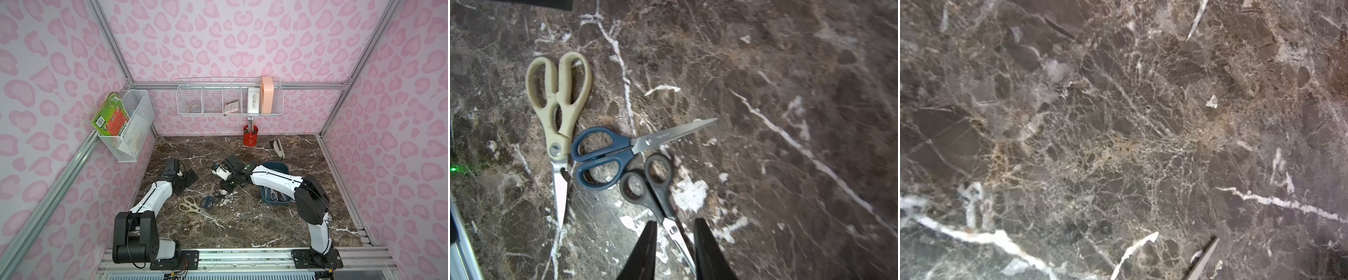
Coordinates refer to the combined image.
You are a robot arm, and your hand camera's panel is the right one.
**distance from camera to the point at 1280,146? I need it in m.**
0.248

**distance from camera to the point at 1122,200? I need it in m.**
0.177

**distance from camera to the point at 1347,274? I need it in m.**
0.323

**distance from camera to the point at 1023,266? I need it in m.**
0.149

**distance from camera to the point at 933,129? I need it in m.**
0.124

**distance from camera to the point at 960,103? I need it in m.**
0.129

